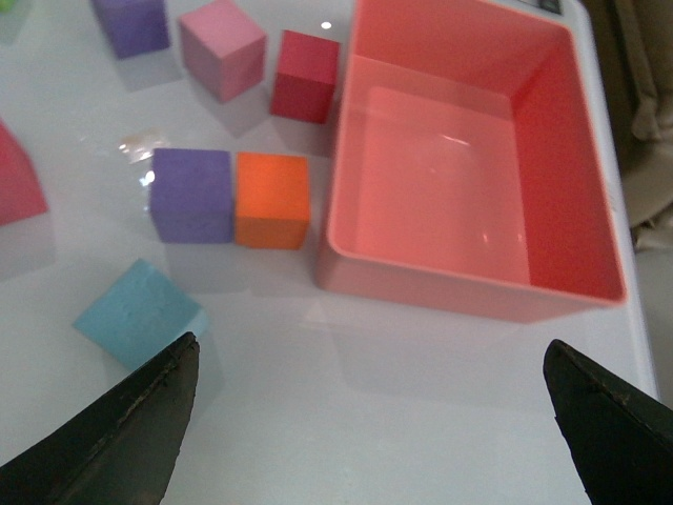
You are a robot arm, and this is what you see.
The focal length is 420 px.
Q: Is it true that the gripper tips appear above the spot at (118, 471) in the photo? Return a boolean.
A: true
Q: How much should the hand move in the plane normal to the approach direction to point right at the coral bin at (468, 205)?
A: right by 13.5 centimeters, then down by 11.0 centimeters
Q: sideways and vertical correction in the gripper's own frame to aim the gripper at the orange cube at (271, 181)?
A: left by 6.2 centimeters, then down by 4.8 centimeters
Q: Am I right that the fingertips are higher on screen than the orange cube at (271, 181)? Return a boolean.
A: false
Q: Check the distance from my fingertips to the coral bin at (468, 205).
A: 39.0 centimeters
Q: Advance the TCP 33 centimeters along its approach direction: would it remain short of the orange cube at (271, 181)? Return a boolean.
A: false
